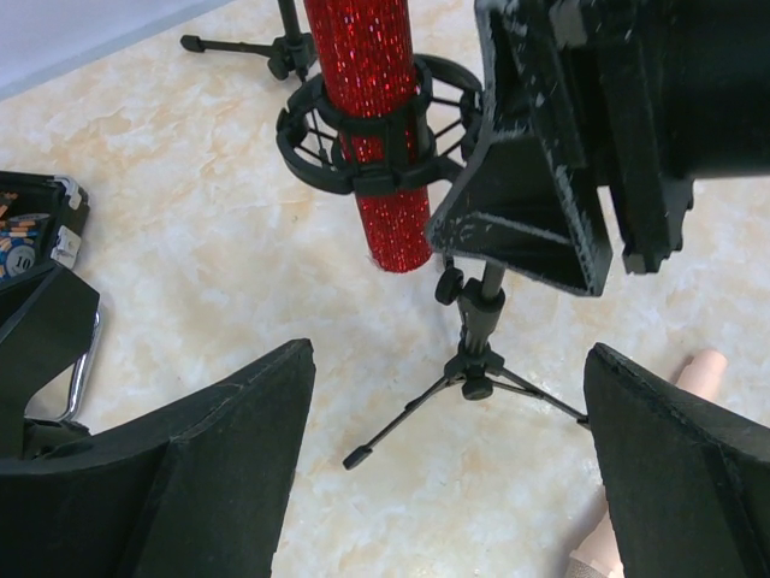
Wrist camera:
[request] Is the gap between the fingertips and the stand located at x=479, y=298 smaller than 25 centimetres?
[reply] yep
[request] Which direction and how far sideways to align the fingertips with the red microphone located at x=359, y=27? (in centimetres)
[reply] The lateral offset of the red microphone located at x=359, y=27 from the gripper fingertips is 3.1 centimetres to the left.
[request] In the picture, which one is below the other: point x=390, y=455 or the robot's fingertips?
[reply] Point x=390, y=455 appears below the robot's fingertips in the picture.
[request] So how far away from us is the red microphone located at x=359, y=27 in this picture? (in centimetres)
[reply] From the viewpoint of this photo, the red microphone located at x=359, y=27 is 18.7 centimetres away.
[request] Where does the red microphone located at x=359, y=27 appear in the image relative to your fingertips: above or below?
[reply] The red microphone located at x=359, y=27 appears above the fingertips in the image.
